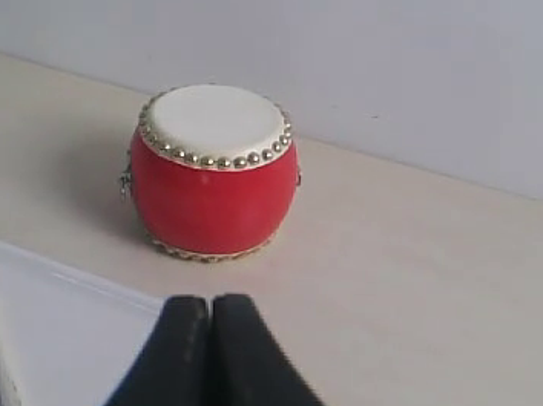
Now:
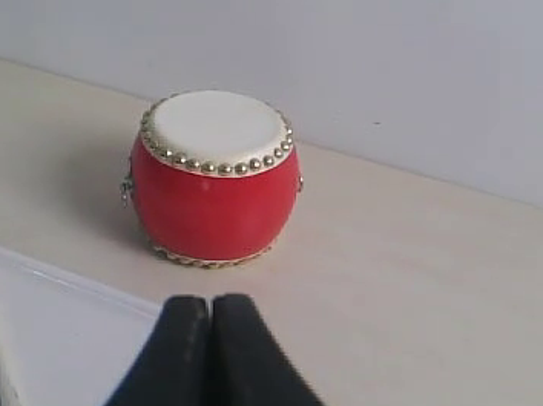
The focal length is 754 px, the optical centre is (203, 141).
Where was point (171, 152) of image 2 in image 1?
[169, 146]
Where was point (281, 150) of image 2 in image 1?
[280, 144]
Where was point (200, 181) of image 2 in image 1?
[199, 175]
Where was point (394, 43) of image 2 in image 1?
[394, 37]
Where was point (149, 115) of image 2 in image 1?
[148, 109]
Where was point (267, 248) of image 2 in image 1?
[266, 242]
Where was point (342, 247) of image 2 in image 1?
[341, 241]
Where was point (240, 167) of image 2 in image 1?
[238, 161]
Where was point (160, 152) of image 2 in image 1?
[159, 146]
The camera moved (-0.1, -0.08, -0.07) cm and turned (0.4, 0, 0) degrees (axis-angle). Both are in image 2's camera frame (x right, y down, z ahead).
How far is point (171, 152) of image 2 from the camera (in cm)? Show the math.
In image 1: (169, 146)
Lens distortion: small
Corrected for the turn = (169, 146) rotated by (-0.4, 0, 0) degrees = (169, 151)
Parallax in x = 169 − 171 = -2 px, too small to triangulate
Depth by eye ≈ 54.6 cm
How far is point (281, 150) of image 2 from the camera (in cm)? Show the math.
In image 1: (280, 144)
Lens distortion: small
Corrected for the turn = (280, 144) rotated by (-0.4, 0, 0) degrees = (280, 149)
Parallax in x = 280 − 281 = -1 px, too small to triangulate
Depth by eye ≈ 55.9 cm
